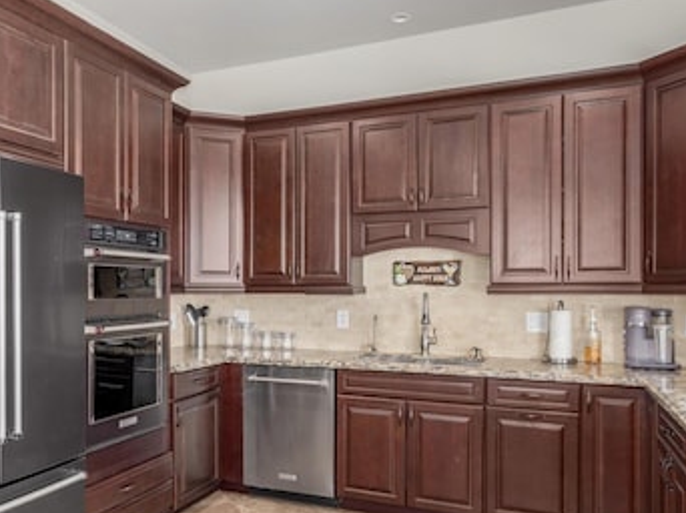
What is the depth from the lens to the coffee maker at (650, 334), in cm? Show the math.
Edges: (650, 307), (650, 369)
Actual size across the view ≈ 33.2 cm
Size in pixels = 369 - 307 = 62 px
Focal length ≈ 620 px
Depth = focal length × actual size / size in pixels = 620 × 33.2 / 62 = 332.0 cm
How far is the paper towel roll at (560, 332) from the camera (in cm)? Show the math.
Edges: (560, 307), (560, 364)
Actual size across the view ≈ 33.1 cm
Size in pixels = 364 - 307 = 57 px
Depth = focal length × actual size / size in pixels = 620 × 33.1 / 57 = 360.0 cm
